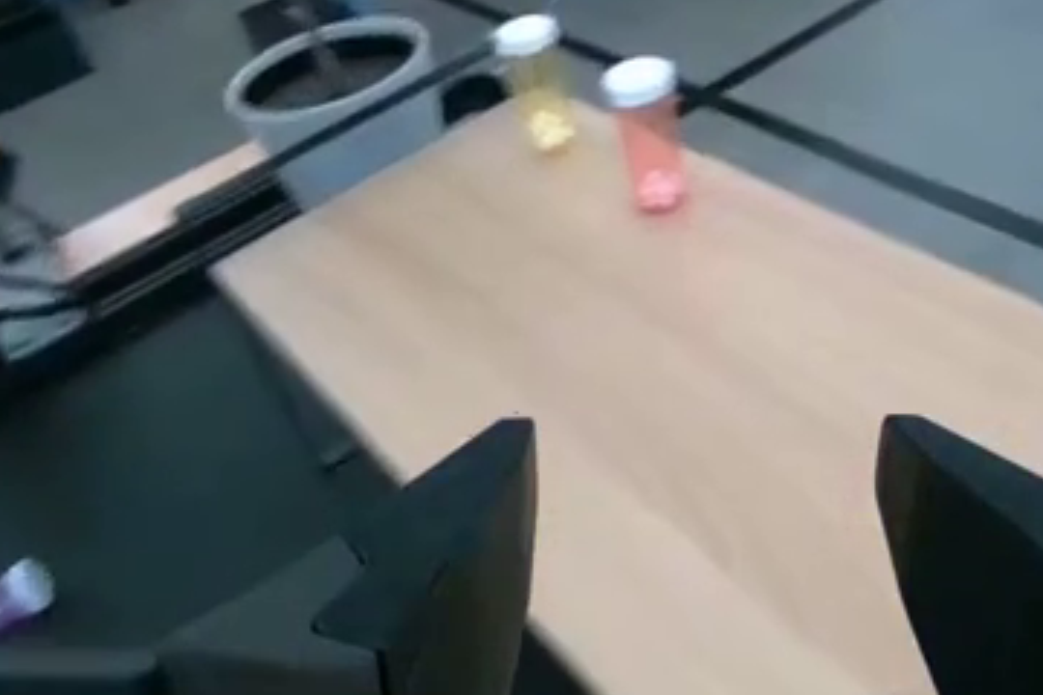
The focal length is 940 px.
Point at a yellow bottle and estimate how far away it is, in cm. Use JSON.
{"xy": [525, 36], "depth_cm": 42.3}
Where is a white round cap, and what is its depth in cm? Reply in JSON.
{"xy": [641, 82], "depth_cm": 36.9}
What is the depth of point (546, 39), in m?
0.42
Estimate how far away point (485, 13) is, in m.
3.17
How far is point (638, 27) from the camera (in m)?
2.87
